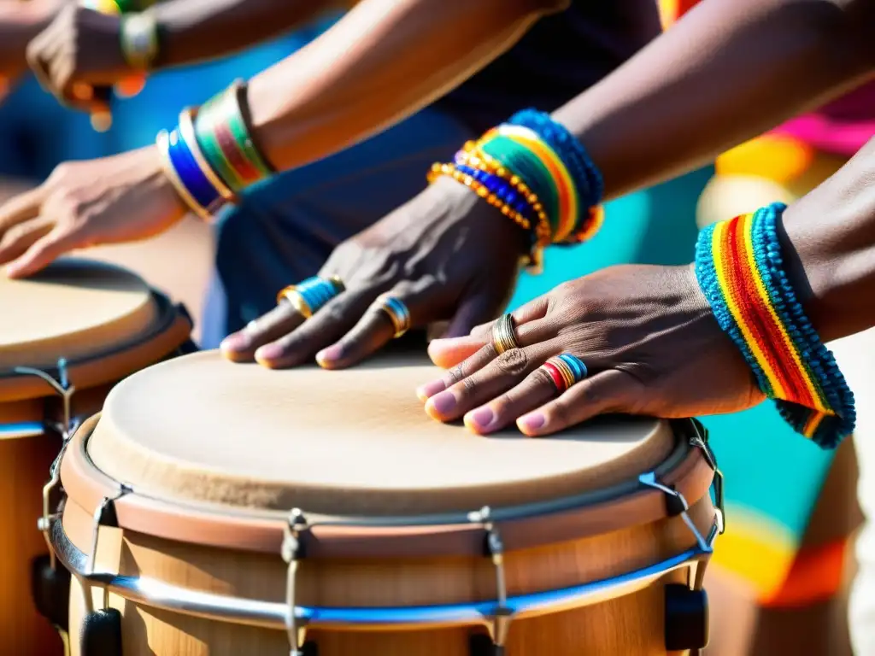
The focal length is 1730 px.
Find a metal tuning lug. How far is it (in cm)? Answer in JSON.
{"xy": [713, 464], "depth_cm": 78.7}
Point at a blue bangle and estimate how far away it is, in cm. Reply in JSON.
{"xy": [566, 153], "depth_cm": 91.3}
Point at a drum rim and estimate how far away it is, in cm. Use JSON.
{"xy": [389, 529], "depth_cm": 69.5}
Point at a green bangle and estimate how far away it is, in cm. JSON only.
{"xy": [526, 173], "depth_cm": 91.2}
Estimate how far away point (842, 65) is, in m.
0.897
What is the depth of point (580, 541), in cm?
71.6
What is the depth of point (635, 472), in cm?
74.3
